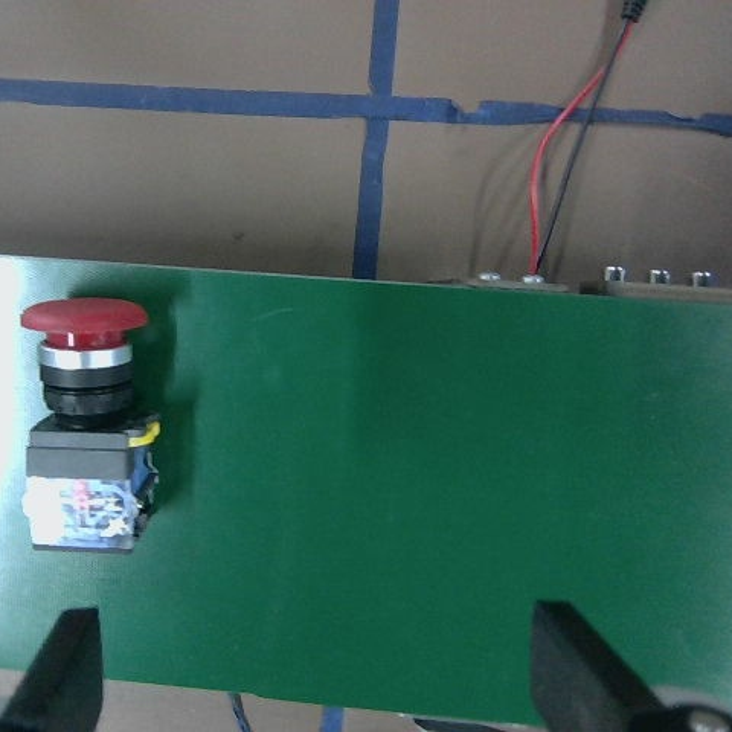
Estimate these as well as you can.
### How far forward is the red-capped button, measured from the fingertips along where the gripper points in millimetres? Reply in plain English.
66 millimetres in the pointing direction.

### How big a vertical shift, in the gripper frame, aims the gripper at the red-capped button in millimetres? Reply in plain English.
Around 66 millimetres up, I think.

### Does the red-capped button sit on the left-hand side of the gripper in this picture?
yes

